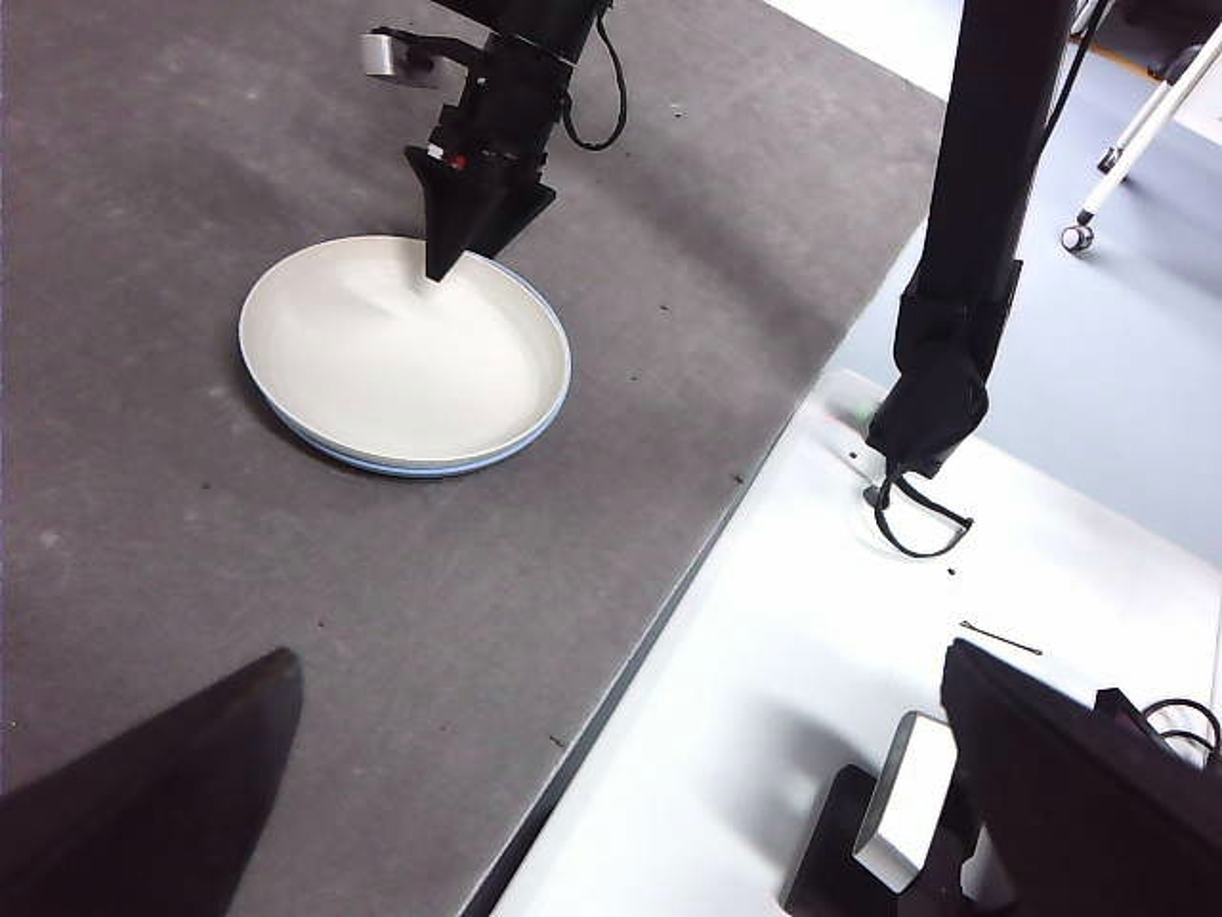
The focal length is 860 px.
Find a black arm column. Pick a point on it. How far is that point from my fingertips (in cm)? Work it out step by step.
Where the fingertips would meet: pixel (632, 667), depth ≈ 12.3 cm
Black arm column: pixel (965, 251), depth ≈ 50.3 cm
Forward = object depth - fingertip depth = 50.3 - 12.3 = 38.0 cm
Right of the fingertips ≈ 19.5 cm
Down from the fingertips ≈ -15.0 cm
Total distance = √(forward² + right² + down²) = √(38.0² + 19.5² + (-15.0)²) = 45.3 cm
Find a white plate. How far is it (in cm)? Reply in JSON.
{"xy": [392, 365], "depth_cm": 57.1}
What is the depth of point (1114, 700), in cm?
45.6
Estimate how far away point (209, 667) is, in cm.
44.0
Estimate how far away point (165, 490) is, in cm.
48.9
